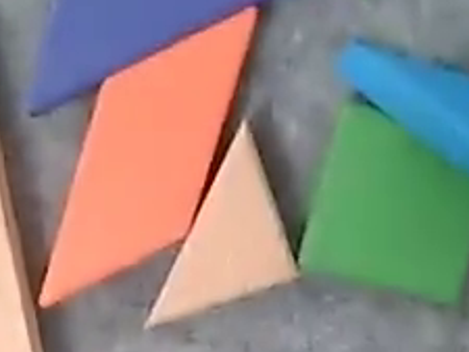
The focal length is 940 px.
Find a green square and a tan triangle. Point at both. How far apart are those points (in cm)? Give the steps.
Green square: at (392, 205), depth ~ 19.4 cm
Tan triangle: at (226, 236), depth ~ 19.3 cm
Gap across the image ~ 3.5 cm
Depth gap = 19.4 - 19.3 = 0.1 cm
Distance = sqrt(gap across the image**2 + depth gap**2) = sqrt(3.5**2 + 0.1**2) = 3.5 cm
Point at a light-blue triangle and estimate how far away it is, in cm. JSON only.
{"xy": [430, 109], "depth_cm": 17.9}
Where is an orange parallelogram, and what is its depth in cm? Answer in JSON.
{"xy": [149, 153], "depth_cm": 18.9}
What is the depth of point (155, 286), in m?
0.201
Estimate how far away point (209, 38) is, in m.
0.187
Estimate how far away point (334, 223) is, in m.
0.194
